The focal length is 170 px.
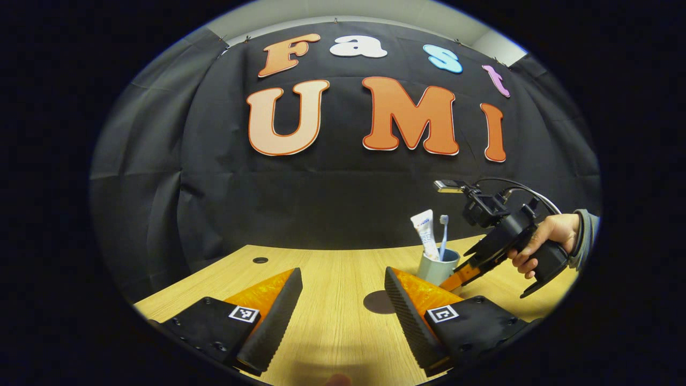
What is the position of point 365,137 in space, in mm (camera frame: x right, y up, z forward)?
(71, 220, 519)

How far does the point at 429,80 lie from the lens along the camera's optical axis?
0.46m

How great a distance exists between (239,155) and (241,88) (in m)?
0.35

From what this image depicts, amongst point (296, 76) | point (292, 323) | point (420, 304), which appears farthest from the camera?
point (296, 76)

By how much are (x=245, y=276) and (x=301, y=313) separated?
230 mm

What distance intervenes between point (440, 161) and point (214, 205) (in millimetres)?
873

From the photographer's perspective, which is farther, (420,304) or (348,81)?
(348,81)

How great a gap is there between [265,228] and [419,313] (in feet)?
2.09

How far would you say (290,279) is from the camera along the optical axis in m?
0.12

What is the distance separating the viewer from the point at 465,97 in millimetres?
459

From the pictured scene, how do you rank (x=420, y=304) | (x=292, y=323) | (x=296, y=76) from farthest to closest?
(x=296, y=76) > (x=292, y=323) > (x=420, y=304)

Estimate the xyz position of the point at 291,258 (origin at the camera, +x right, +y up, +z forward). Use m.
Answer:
(-0.177, -0.239, 0.538)

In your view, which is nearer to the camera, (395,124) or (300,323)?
(300,323)

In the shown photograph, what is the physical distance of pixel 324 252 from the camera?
0.60 m

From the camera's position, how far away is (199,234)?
47.7 cm

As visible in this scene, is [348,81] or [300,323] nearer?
[300,323]

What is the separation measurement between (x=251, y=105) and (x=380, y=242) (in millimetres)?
771

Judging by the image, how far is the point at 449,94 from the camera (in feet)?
1.53

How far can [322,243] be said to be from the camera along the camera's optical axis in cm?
60.8

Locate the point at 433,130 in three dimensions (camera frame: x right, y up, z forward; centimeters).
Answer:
(31.9, 27.0, 50.4)

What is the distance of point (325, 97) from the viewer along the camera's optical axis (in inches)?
19.26

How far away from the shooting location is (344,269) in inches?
18.63

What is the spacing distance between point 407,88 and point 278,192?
63.5 centimetres
